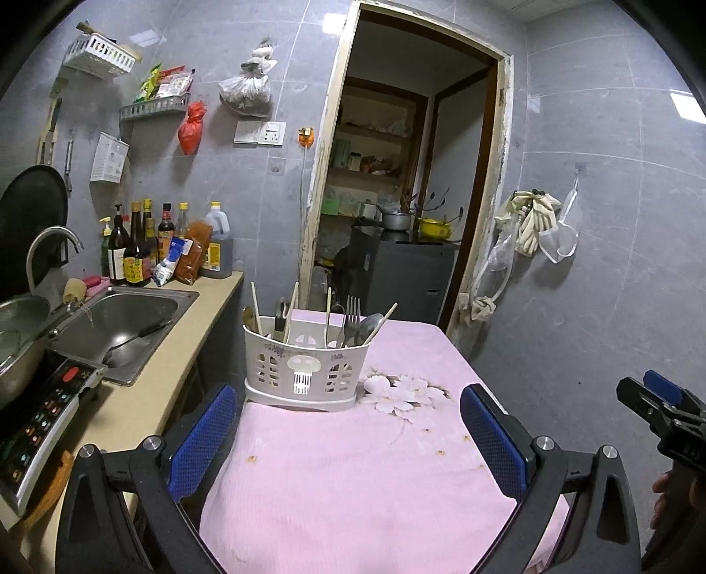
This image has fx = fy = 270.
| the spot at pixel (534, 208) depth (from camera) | 30.9 inches. |
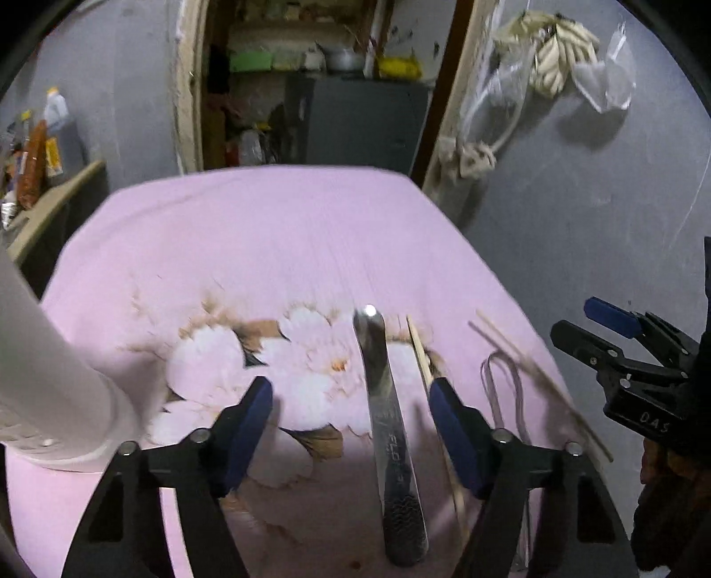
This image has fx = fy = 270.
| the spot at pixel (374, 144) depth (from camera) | 37.9 inches. |
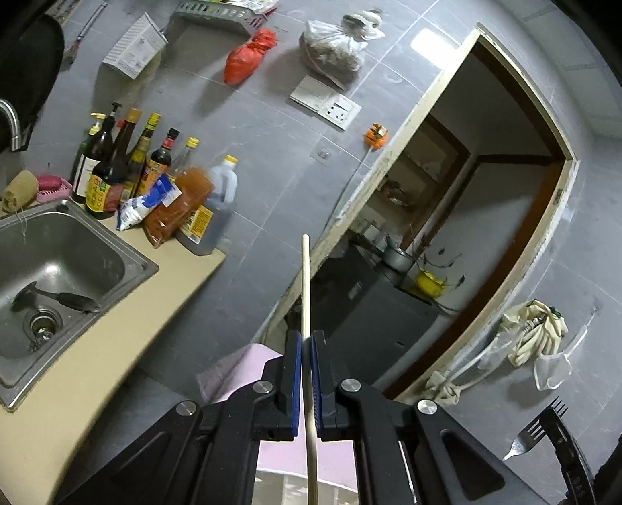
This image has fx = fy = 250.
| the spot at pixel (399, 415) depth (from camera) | 2.5 inches. |
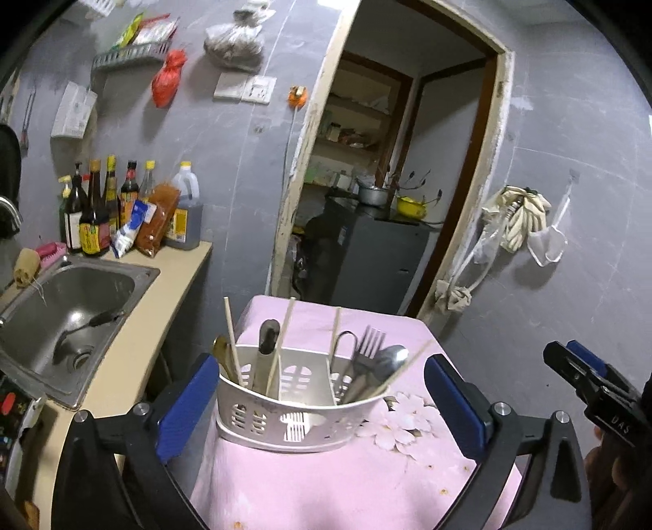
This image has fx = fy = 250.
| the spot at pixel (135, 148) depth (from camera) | 21.2 inches. |
